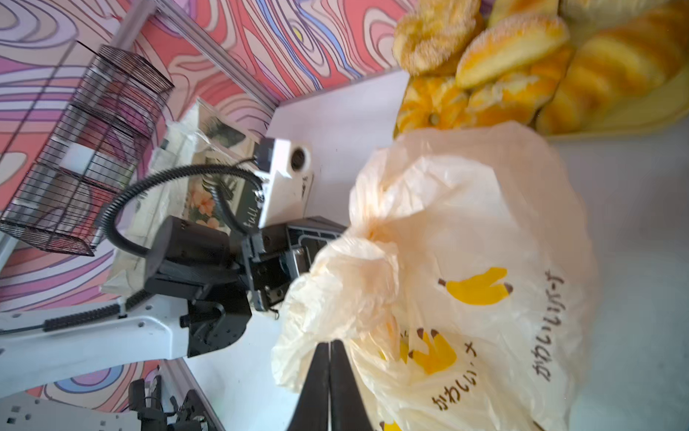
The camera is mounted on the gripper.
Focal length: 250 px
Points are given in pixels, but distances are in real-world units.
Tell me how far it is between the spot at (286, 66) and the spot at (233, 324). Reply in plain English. Straight-line distance, the spot at (286, 66) to the spot at (233, 324): 62.5cm.
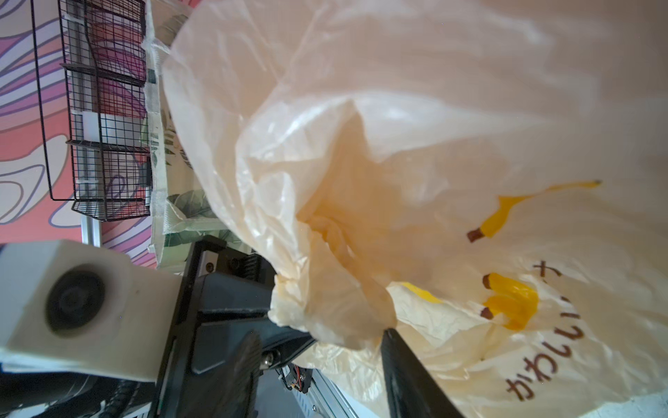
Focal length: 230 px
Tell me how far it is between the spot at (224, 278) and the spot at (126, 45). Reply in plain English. Straight-line distance, the spot at (224, 278) to the spot at (126, 45): 61.6cm.
